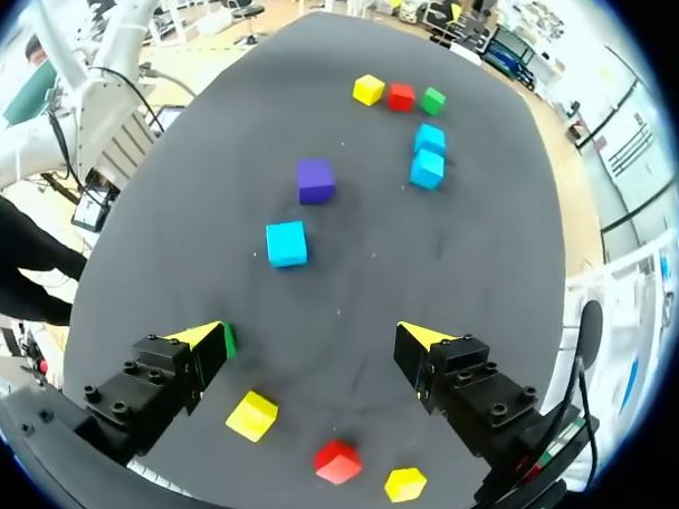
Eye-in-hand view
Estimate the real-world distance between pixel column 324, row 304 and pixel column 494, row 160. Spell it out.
thirteen inches
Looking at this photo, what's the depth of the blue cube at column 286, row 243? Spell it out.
seven inches
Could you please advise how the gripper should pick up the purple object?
Grip opposite sides gently, then lift.
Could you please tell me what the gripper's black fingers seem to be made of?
They appear to be made of hard plastic, fastened with dark screws.
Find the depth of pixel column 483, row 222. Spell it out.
ten inches
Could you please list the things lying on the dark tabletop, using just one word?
Blocks
